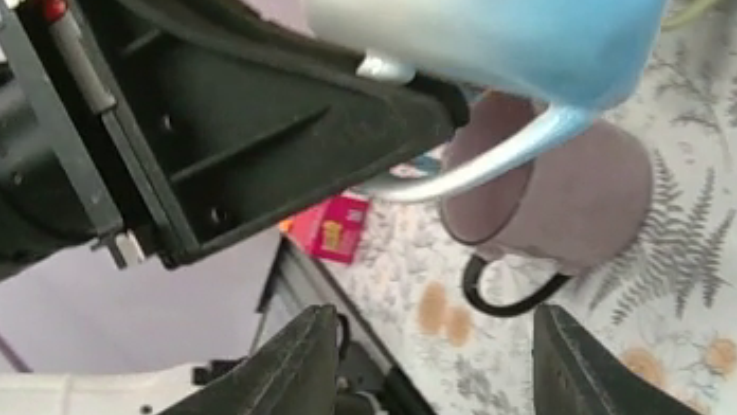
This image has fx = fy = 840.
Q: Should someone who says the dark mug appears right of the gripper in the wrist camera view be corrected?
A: no
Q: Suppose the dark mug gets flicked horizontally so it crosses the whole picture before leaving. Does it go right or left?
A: left
